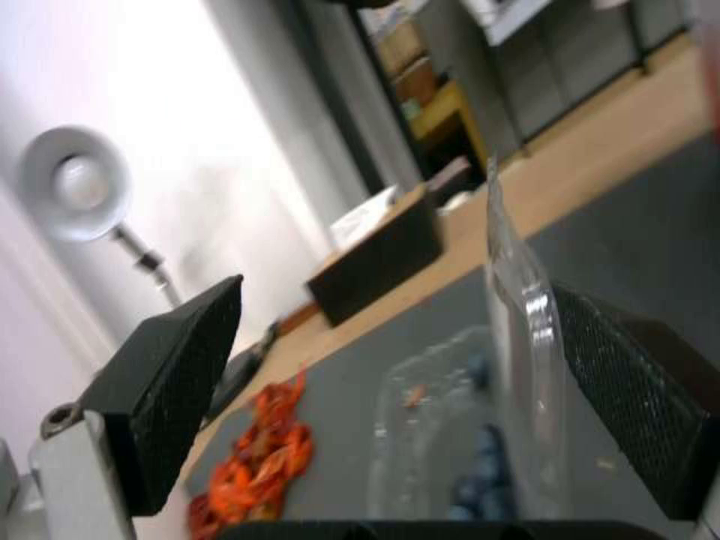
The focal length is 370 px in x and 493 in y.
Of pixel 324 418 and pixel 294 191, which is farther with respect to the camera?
pixel 294 191

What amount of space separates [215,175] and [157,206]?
171mm

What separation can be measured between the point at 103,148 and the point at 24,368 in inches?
18.97

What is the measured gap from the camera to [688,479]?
0.072 metres

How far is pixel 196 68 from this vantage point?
0.716 meters

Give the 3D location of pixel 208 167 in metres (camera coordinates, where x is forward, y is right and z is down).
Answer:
(0.773, -0.327, -0.169)

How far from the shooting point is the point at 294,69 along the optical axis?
887mm

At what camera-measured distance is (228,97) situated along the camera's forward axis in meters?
0.713

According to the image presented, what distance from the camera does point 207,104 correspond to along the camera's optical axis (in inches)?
28.60

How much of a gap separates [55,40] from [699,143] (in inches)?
42.88

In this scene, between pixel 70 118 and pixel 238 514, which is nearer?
pixel 238 514

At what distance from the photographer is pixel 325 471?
36.5 centimetres

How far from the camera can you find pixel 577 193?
1.453 ft

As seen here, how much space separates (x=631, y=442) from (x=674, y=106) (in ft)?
1.675

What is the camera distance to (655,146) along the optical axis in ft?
1.326

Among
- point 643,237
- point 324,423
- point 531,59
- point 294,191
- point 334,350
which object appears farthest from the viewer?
point 531,59

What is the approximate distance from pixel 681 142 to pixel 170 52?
824 millimetres

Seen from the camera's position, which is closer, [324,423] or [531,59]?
[324,423]

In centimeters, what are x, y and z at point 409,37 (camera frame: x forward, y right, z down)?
(212.3, 28.0, -104.1)

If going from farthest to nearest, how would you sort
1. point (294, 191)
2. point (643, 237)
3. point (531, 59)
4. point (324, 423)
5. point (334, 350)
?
point (531, 59), point (294, 191), point (334, 350), point (324, 423), point (643, 237)

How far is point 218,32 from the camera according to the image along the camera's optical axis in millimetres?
694

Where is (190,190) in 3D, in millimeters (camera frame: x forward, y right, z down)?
(803, -378, -137)

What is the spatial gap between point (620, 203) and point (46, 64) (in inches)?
41.88
